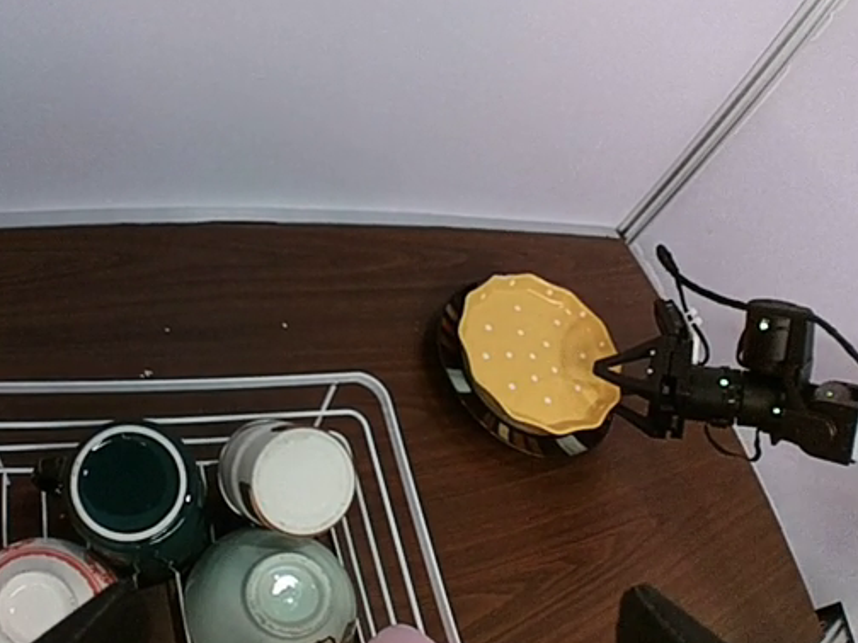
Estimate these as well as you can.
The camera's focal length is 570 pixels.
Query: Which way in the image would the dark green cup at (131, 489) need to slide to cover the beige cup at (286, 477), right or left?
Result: Right.
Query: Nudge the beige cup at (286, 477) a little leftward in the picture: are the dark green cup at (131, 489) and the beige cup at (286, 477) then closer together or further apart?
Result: Closer together.
